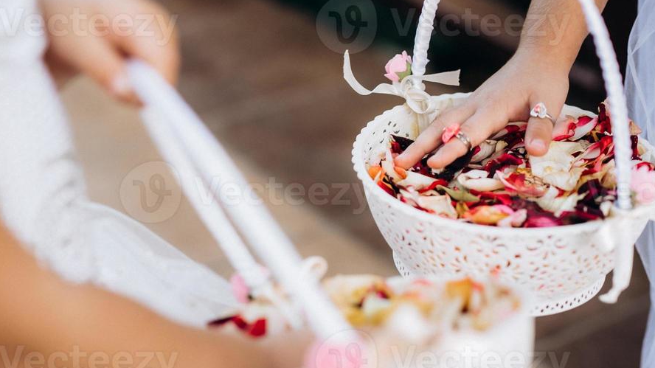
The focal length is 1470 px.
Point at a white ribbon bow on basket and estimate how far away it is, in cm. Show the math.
Location: (409, 91)
Opposite edges: (344, 77), (449, 99)
Span in pixels = √((449 - 344)² + (99 - 77)²) = 107 px
Physical span ≈ 7.4 cm
Depth = focal length × physical span / span in pixels = 1470 × 7.4 / 107 = 101.7 cm
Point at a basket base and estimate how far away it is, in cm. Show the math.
Location: (539, 303)
Opposite edges: (398, 271), (591, 299)
Span in pixels = √((591 - 398)² + (299 - 271)²) = 195 px
Physical span ≈ 12.3 cm
Depth = focal length × physical span / span in pixels = 1470 × 12.3 / 195 = 92.7 cm
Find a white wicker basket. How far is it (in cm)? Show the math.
Location: (510, 249)
Opposite edges: (345, 57), (621, 288)
Span in pixels = √((621 - 345)² + (288 - 57)²) = 360 px
Physical span ≈ 21.7 cm
Depth = focal length × physical span / span in pixels = 1470 × 21.7 / 360 = 88.6 cm
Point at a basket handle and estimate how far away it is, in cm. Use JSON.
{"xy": [593, 30], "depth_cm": 82.8}
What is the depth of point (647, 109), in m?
1.117
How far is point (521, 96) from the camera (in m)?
0.998
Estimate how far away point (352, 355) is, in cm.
71.1
